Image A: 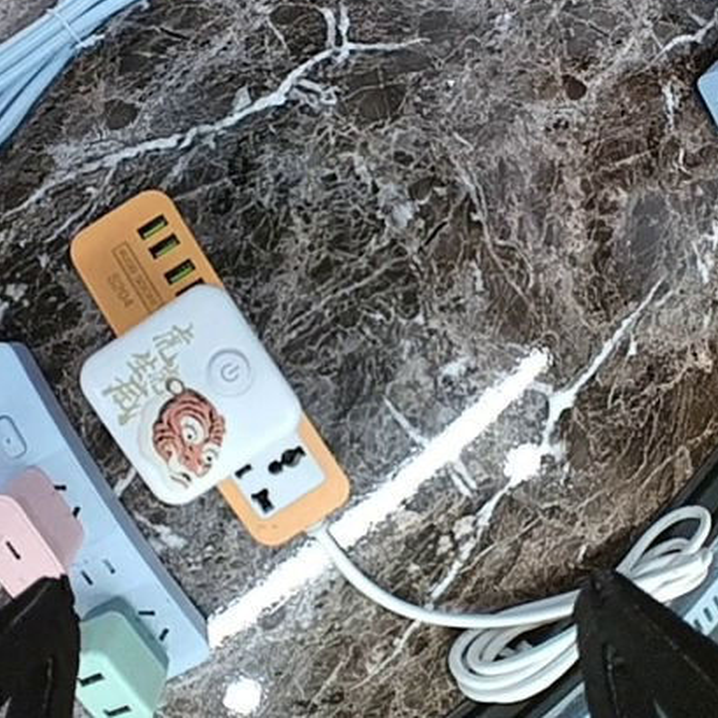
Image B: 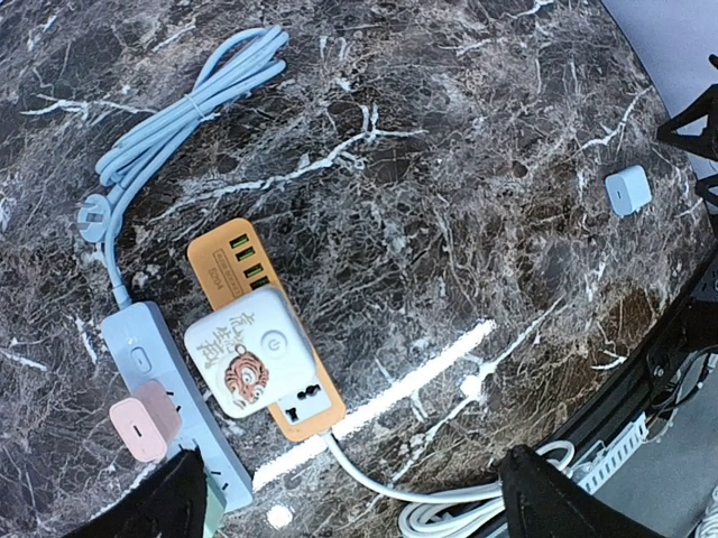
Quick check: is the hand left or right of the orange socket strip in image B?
right
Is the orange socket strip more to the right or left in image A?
left
